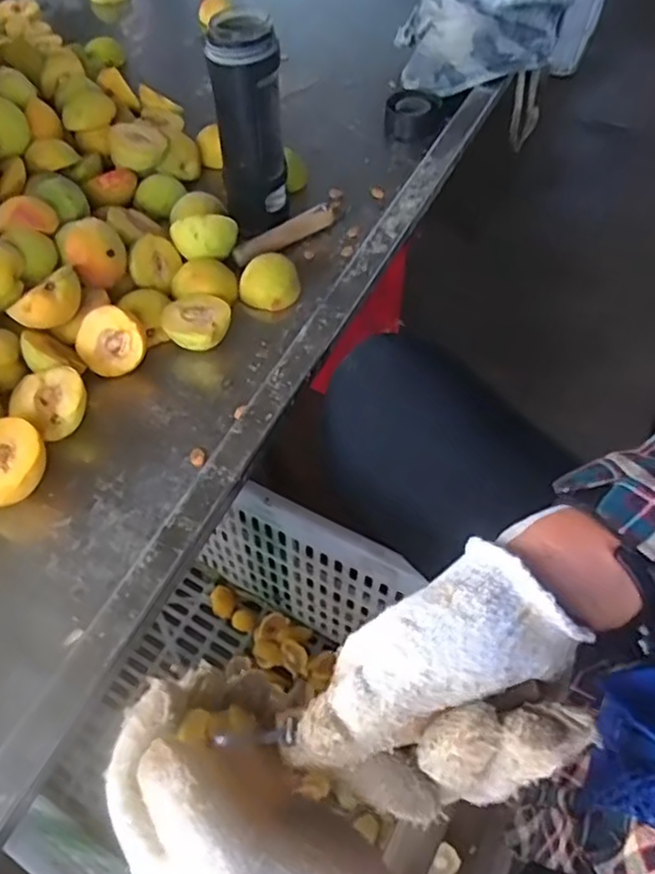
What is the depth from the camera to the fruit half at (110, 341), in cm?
59.5
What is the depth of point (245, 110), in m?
0.602
